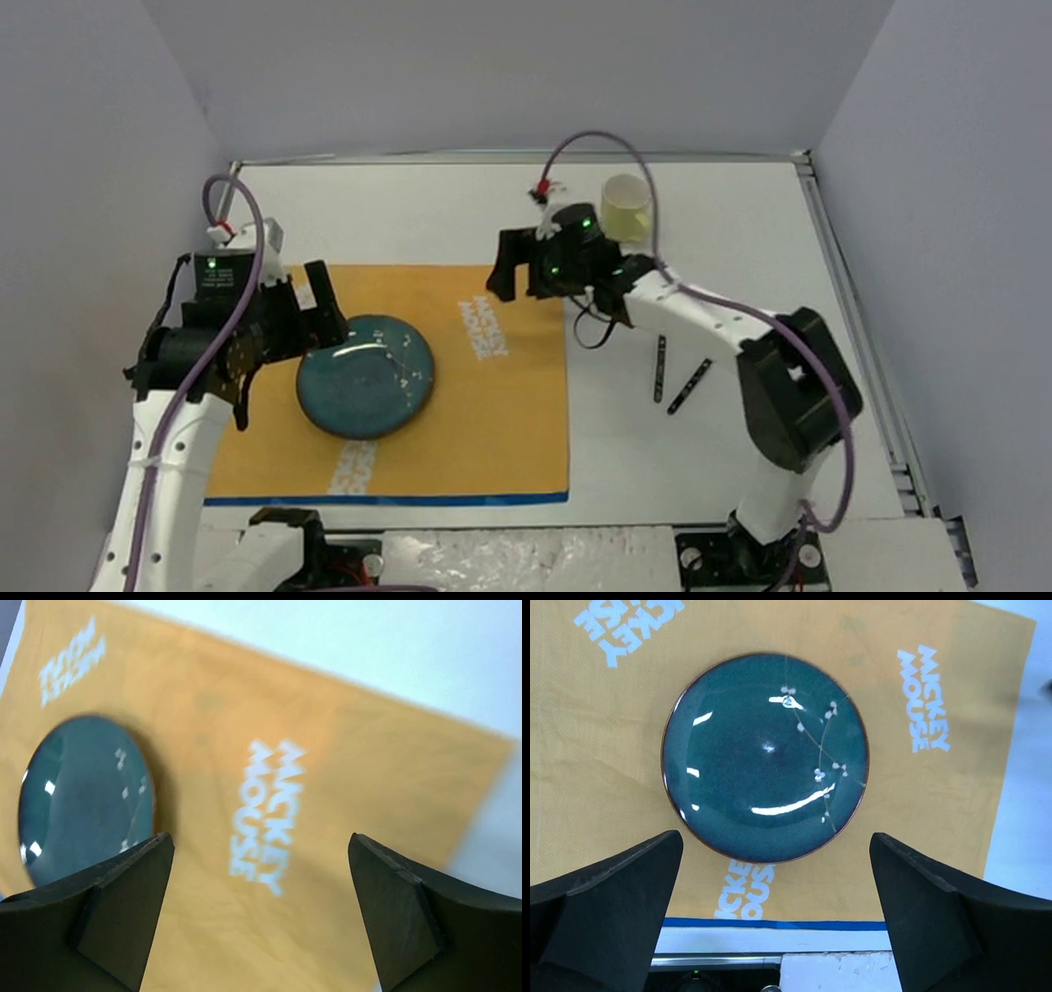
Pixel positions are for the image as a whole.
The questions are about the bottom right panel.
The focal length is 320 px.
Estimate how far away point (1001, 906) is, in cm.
6.0
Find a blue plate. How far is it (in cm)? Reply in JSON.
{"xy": [766, 755], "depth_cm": 34.2}
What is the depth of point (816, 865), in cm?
37.8
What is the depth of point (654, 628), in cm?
30.6
